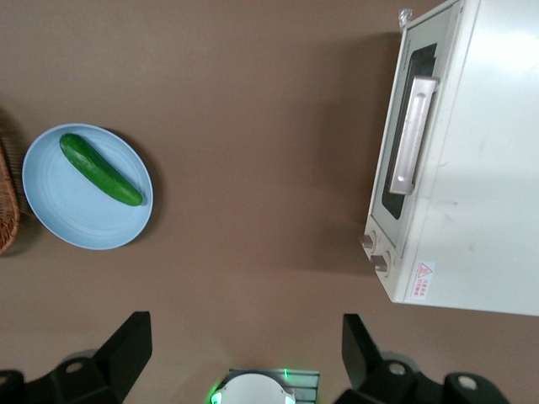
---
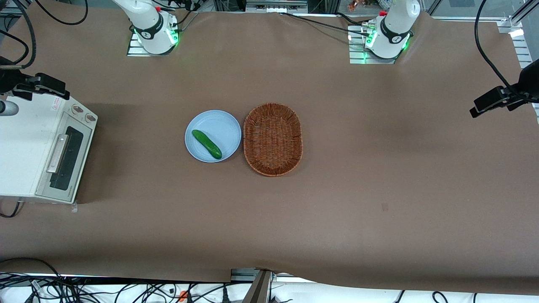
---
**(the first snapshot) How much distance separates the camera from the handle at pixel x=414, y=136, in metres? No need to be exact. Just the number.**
0.37

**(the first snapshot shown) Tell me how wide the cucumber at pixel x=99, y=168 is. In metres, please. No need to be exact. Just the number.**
0.04

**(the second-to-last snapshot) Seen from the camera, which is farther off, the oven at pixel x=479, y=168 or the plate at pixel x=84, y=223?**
plate

